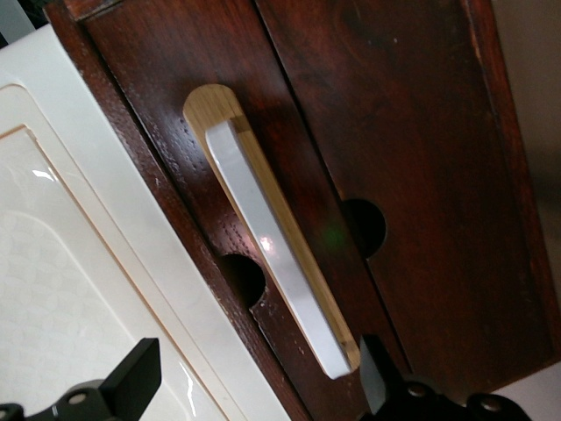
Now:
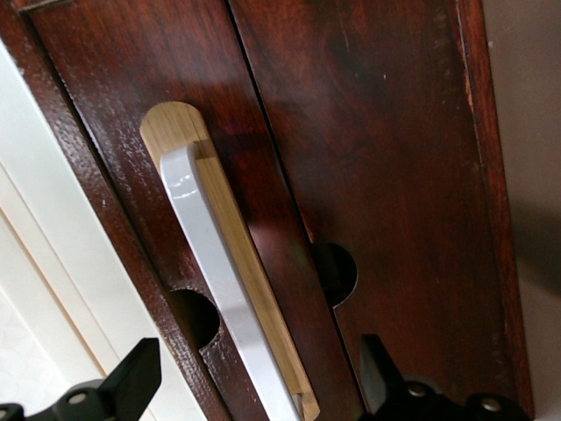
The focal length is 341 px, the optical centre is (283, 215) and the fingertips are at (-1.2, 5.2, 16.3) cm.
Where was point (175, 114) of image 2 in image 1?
[212, 95]
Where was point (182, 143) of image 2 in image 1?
[220, 120]
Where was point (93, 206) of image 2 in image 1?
[148, 185]
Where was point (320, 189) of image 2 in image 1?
[345, 150]
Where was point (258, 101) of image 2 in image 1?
[283, 76]
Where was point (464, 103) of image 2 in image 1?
[472, 56]
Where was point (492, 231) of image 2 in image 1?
[510, 176]
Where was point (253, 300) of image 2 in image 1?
[294, 258]
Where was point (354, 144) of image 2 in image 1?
[372, 105]
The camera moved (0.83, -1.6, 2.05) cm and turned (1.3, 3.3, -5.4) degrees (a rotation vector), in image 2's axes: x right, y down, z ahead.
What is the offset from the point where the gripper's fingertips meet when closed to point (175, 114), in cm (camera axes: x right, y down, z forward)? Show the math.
Same point in image 1: (212, 95)
Lens distortion: small
Without the rotation = (212, 95) rotated by (-1.3, -3.3, 5.4) degrees = (203, 95)
Disparity in x = 203 - 175 = 28 px
Pixels from centre = 203 - 283 = -80 px
Depth = (focal length · move right - pixels from centre · move ahead) / disparity = (341 · 0.83 - (-80) · 2.05) / 28 = (283.03 - (-164)) / 28 = 447.03 / 28 = 16.0 cm
Right of the camera = (x - centre x) · depth / focal length = (175 - 283) · 16.0 / 341 = -5.1 cm
Down from the camera = (y - centre y) · depth / focal length = (114 - 215) · 16.0 / 341 = -4.7 cm
From the fingertips = (right, down, depth) - fingertips = (-5.1, -4.7, 16.0) - (-1.2, 5.2, 16.3) = (-3.9, -9.9, -0.3) cm
Between the fingers? no
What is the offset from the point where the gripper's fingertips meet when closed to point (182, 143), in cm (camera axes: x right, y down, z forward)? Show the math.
Same point in image 1: (220, 120)
Lens distortion: small
Without the rotation = (220, 120) rotated by (-1.3, -3.3, 5.4) degrees = (209, 121)
Disparity in x = 209 - 182 = 27 px
Pixels from centre = 209 - 283 = -74 px
Depth = (focal length · move right - pixels from centre · move ahead) / disparity = (341 · 0.83 - (-74) · 2.05) / 27 = (283.03 - (-151.7)) / 27 = 434.73 / 27 = 16.1 cm
Right of the camera = (x - centre x) · depth / focal length = (182 - 283) · 16.1 / 341 = -4.8 cm
Down from the camera = (y - centre y) · depth / focal length = (143 - 215) · 16.1 / 341 = -3.4 cm
From the fingertips = (right, down, depth) - fingertips = (-4.8, -3.4, 16.1) - (-1.2, 5.2, 16.3) = (-3.6, -8.6, -0.2) cm
Between the fingers? no
